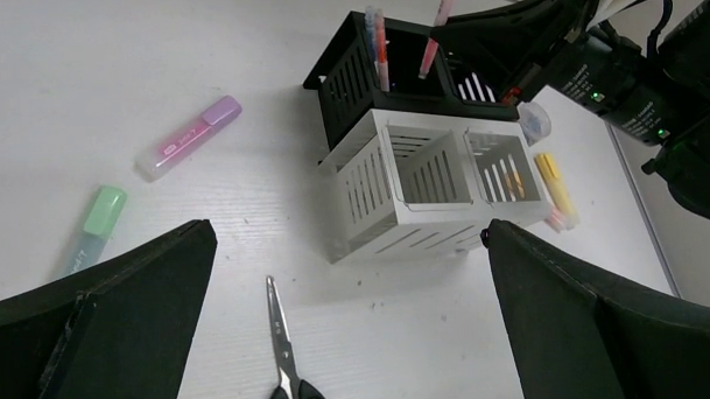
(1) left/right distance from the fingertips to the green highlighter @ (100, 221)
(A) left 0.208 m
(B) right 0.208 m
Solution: (A) left 0.208 m
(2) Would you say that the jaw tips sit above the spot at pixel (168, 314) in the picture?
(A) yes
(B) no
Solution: (A) yes
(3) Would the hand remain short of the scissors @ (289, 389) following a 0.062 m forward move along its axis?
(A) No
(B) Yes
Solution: (A) No
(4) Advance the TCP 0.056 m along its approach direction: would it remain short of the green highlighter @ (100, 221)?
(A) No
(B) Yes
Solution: (B) Yes
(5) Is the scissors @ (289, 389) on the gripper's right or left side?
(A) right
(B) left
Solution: (B) left
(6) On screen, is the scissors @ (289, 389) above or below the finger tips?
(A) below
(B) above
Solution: (A) below
